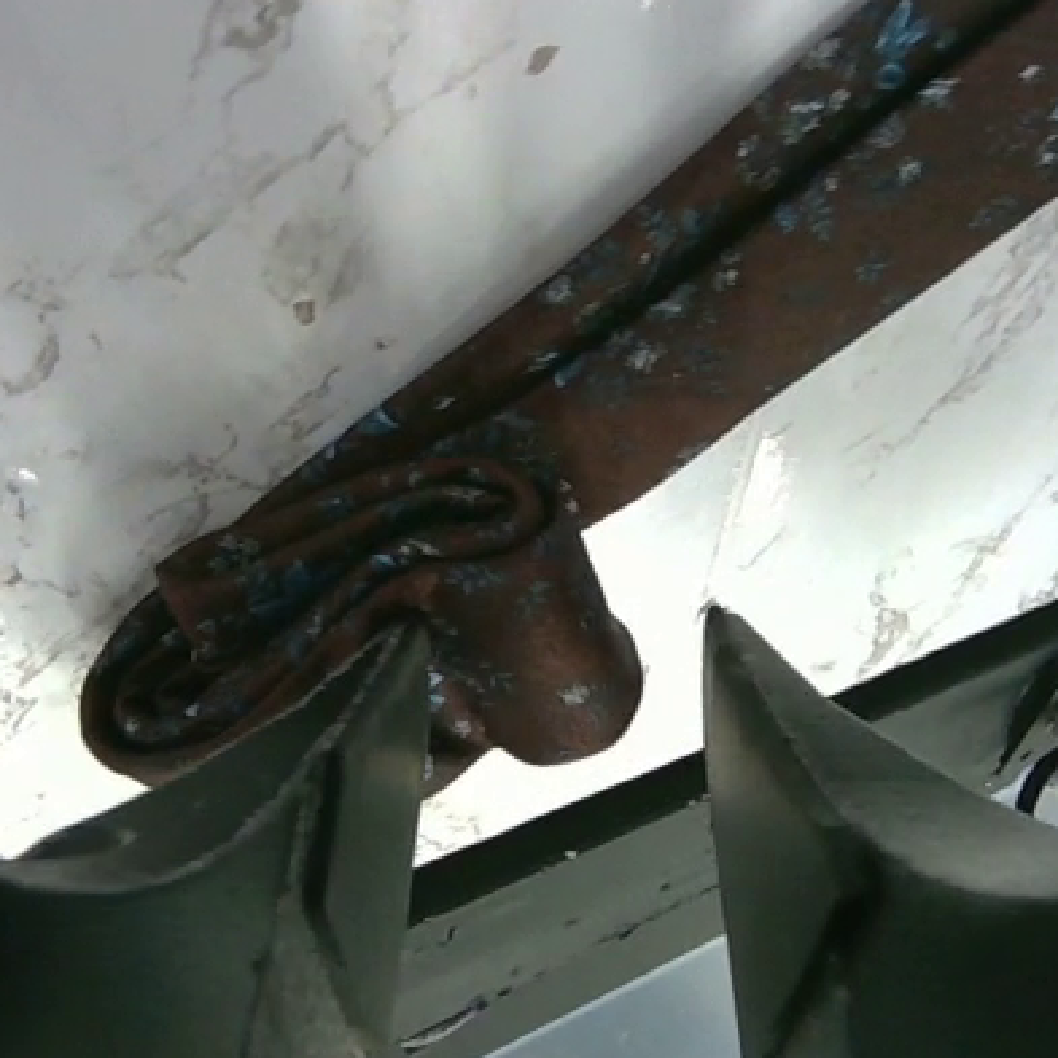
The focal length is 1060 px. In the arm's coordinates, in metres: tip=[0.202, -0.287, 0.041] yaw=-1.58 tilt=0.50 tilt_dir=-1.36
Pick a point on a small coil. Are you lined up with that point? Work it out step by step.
Small coil: pixel (332, 609)
Where the gripper would land: (564, 638)
Error right in the picture: about -0.028 m
Error up in the picture: about 0.005 m
Picture right, in the arm's axes = (cos(yaw), sin(yaw)) = (cos(-1.58), sin(-1.58)) = (-0.009, -1.000)
Picture up, in the arm's axes = (-sin(yaw), cos(yaw)) = (1.000, -0.009)
Move = error right * picture right + error up * picture up = -0.028 * (-0.009, -1.000) + 0.005 * (1.000, -0.009) = (0.005, 0.028) m
New position = tip + move = (0.202, -0.287) + (0.005, 0.028) = (0.207, -0.259) m
Distance to move = sqrt(0.005^2 + 0.028^2) = 0.028 m
Lined up (within 0.02 m)? 0.028 >= 0.02, so no
